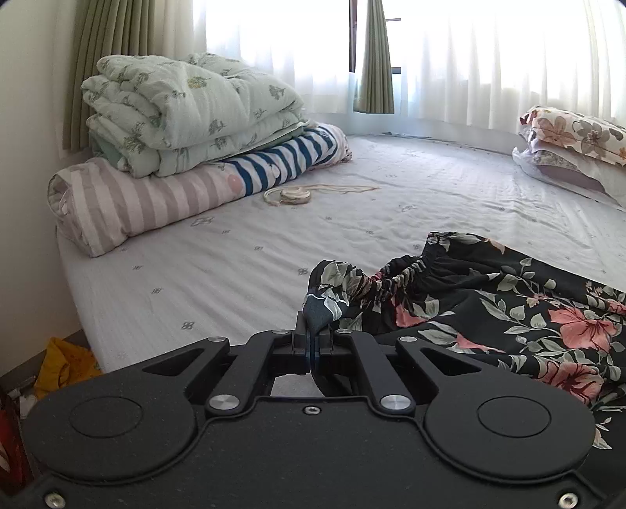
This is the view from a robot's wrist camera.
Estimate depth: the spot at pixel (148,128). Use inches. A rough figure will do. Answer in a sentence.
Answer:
The spot at pixel (148,128) is at a depth of 16 inches.
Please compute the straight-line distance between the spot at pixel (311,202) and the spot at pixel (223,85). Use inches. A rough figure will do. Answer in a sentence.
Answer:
The real-world distance between the spot at pixel (311,202) and the spot at pixel (223,85) is approximately 12 inches.
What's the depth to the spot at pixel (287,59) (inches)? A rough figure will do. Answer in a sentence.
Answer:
Seen from the camera, the spot at pixel (287,59) lies at a depth of 44 inches.
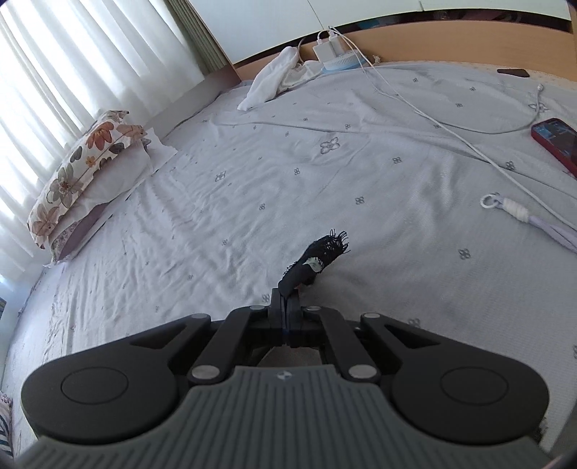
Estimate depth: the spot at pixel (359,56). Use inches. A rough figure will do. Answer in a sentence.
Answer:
The spot at pixel (359,56) is at a depth of 26 inches.
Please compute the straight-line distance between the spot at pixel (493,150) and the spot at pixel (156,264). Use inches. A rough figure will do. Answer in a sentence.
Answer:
The real-world distance between the spot at pixel (493,150) and the spot at pixel (156,264) is approximately 24 inches.
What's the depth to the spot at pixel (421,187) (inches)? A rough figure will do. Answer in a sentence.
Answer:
Seen from the camera, the spot at pixel (421,187) lies at a depth of 11 inches.
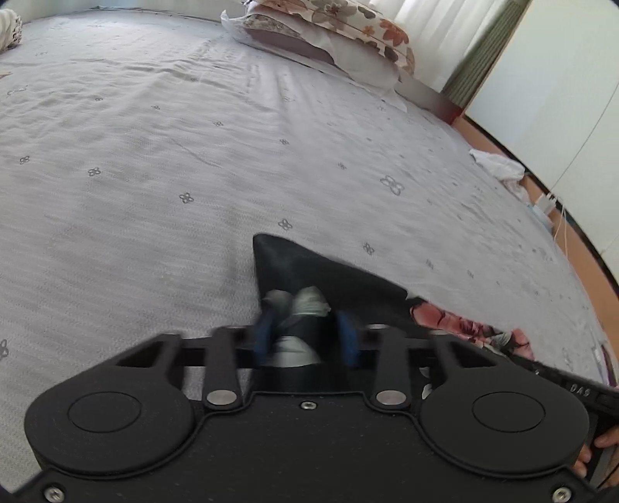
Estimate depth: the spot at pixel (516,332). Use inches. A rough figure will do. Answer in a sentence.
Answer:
The spot at pixel (516,332) is at a depth of 10 inches.
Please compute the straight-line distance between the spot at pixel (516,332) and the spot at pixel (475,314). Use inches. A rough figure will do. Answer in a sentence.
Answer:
The real-world distance between the spot at pixel (516,332) and the spot at pixel (475,314) is approximately 2 inches.
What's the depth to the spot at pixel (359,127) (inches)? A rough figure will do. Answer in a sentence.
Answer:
Seen from the camera, the spot at pixel (359,127) lies at a depth of 22 inches.
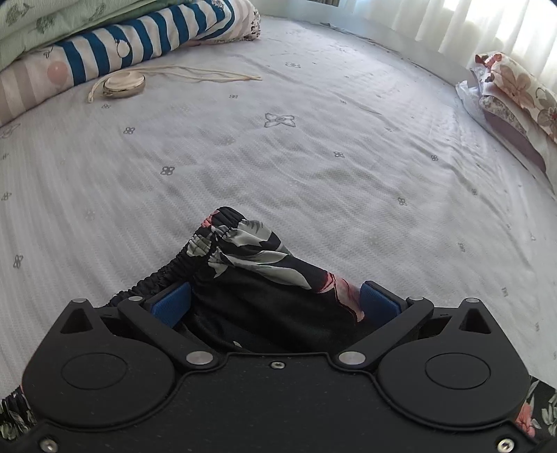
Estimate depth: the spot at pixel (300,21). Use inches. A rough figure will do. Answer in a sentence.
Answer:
The spot at pixel (300,21) is at a depth of 44 inches.
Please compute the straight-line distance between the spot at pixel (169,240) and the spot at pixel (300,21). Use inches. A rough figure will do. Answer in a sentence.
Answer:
The real-world distance between the spot at pixel (169,240) and the spot at pixel (300,21) is approximately 57 inches.
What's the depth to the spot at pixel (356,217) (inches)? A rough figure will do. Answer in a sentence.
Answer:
Seen from the camera, the spot at pixel (356,217) lies at a depth of 9 inches.
